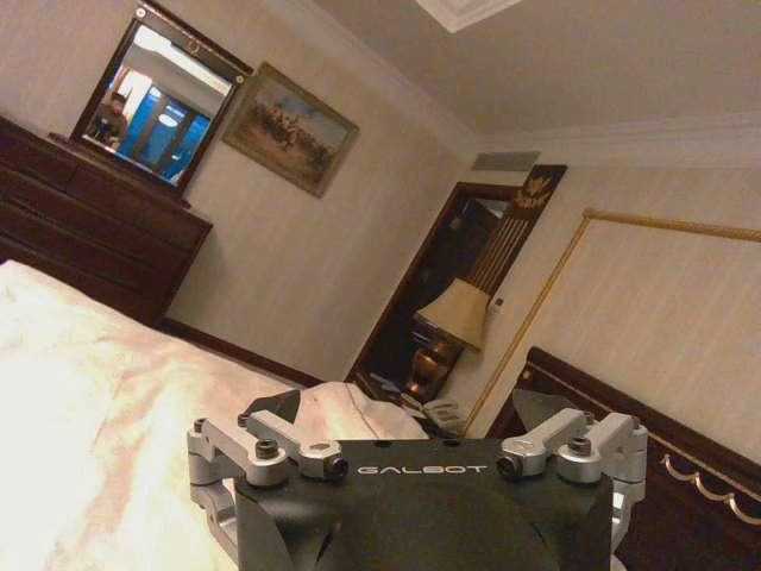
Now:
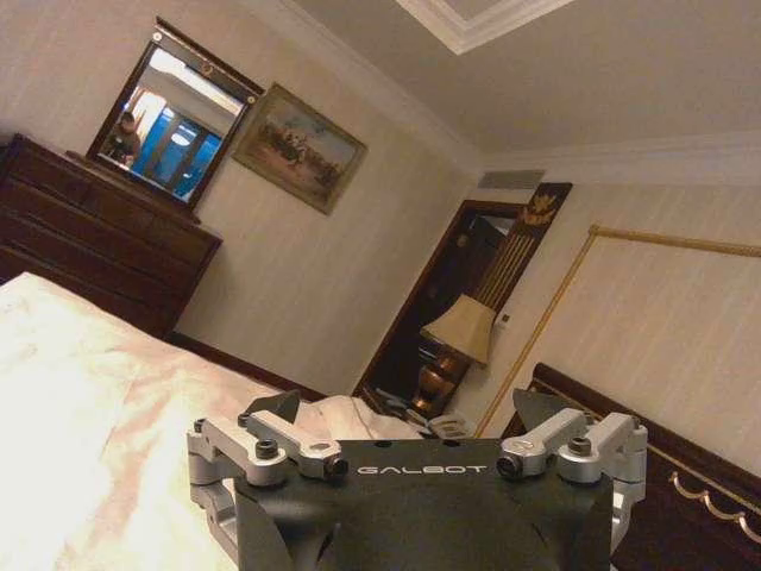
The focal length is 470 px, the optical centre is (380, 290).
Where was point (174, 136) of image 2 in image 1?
[161, 116]
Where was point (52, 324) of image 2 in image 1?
[39, 314]
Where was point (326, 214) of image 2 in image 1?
[318, 197]
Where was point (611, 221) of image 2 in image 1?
[606, 204]
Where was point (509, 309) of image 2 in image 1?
[503, 292]
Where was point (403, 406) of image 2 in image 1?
[397, 390]
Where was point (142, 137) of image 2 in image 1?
[128, 118]
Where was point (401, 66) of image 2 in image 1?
[393, 44]
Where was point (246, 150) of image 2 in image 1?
[236, 131]
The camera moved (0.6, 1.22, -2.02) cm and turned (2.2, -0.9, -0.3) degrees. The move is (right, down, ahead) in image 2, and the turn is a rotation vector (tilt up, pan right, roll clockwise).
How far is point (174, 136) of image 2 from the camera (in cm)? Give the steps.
In image 1: (161, 116)
Lens distortion: small
Corrected for the turn = (161, 116) rotated by (-2.2, 0.9, 0.3) degrees = (174, 136)
Shift in x = 174 - 174 = 0 px, too small to triangulate
Depth by eye ~ 298.7 cm
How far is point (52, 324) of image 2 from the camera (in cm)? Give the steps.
In image 1: (39, 314)
Lens distortion: small
Corrected for the turn = (39, 314) rotated by (-2.2, 0.9, 0.3) degrees = (49, 330)
Shift in y = 330 - 324 = 6 px, too small to triangulate
Depth by eye ~ 118.8 cm
